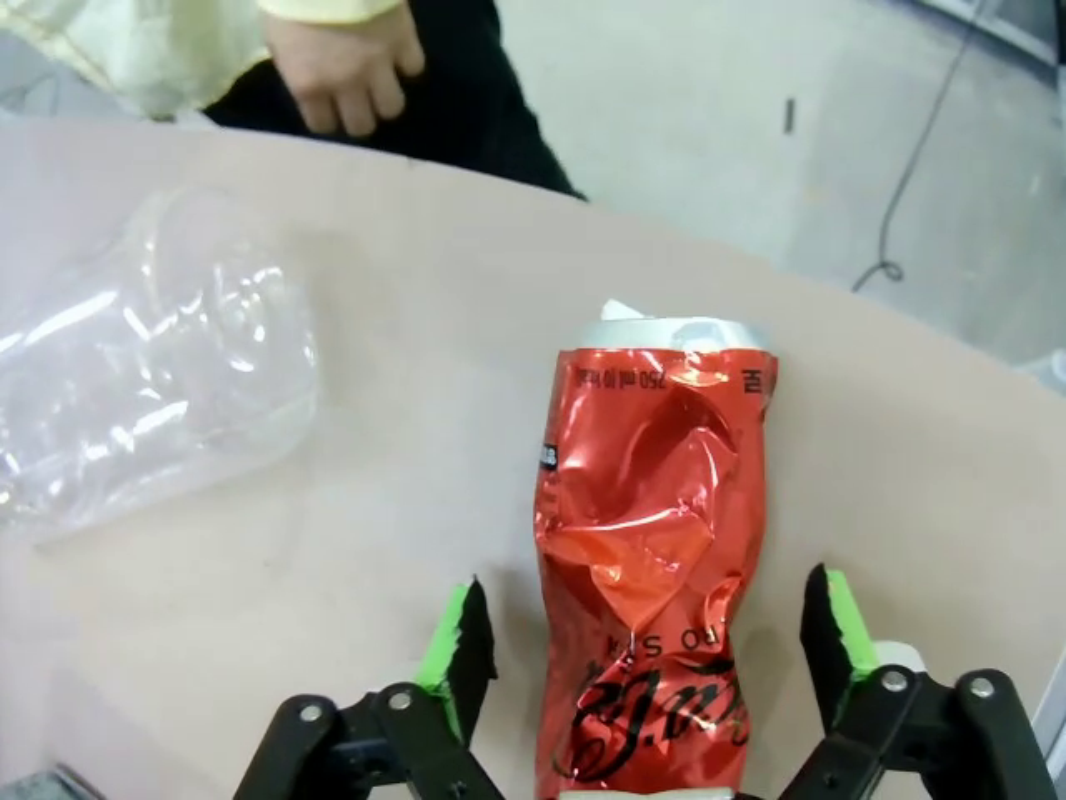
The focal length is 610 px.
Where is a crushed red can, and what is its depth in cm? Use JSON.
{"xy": [650, 524], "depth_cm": 11.9}
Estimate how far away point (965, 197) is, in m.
0.927
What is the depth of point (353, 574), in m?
0.175
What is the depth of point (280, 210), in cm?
19.5
